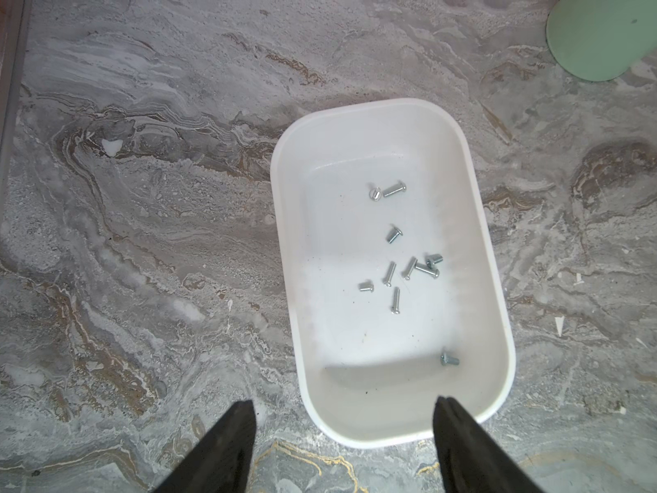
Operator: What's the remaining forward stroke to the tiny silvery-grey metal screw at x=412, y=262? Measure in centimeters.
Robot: 17.3
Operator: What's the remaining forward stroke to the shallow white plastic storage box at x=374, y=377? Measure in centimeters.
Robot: 11.8
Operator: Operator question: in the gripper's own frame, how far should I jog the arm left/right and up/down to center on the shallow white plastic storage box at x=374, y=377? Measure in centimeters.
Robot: right: 2.8, down: 12.5
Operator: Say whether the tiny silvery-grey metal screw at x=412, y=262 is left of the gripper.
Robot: no
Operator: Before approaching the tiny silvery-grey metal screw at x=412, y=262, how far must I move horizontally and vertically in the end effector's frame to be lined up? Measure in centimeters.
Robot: right: 6.6, down: 4.2
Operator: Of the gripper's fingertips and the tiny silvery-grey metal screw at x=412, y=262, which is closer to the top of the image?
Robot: the tiny silvery-grey metal screw at x=412, y=262
